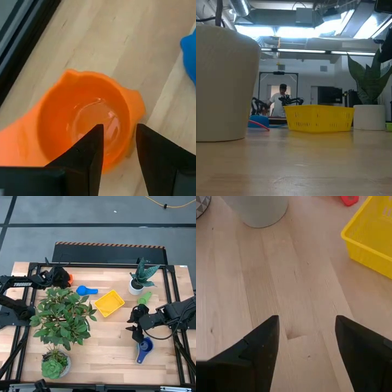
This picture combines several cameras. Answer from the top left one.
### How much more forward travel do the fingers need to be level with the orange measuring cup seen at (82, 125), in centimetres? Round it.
4

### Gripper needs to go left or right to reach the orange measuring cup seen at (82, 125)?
left

